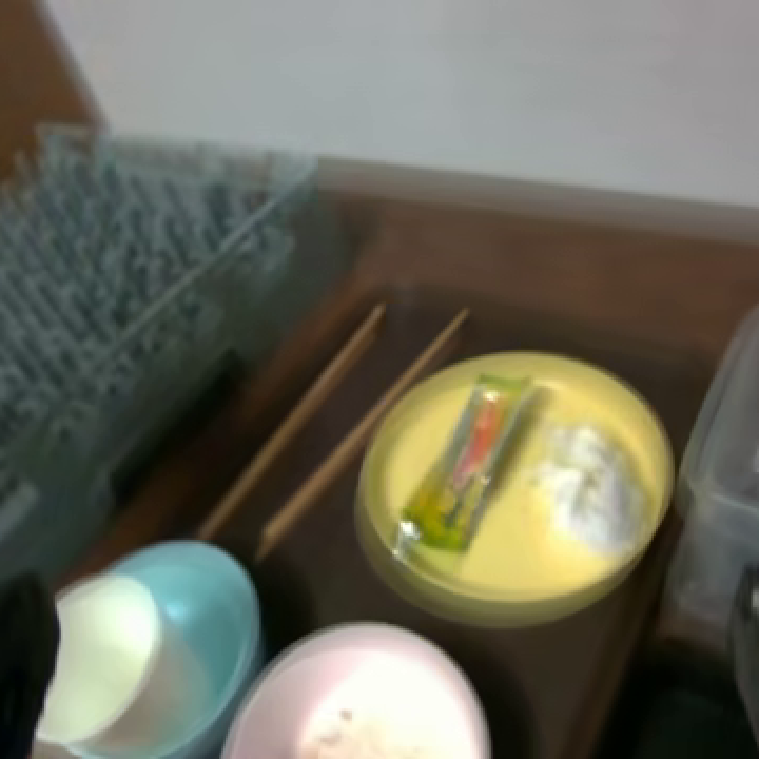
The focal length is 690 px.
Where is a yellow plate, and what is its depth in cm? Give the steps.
Position in the image: (528, 576)
Edge pixels: (359, 488), (669, 488)
Span in the image = 669 - 359 = 310 px
Actual span ≈ 18.5 cm
Depth = focal length × actual span / span in the image = 690 × 18.5 / 310 = 41.2 cm
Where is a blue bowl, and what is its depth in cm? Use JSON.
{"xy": [201, 587], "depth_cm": 39.5}
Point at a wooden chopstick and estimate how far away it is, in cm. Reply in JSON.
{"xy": [294, 509], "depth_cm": 46.1}
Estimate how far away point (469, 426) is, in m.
0.466
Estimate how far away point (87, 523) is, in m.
0.484
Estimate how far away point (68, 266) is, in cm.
72.0
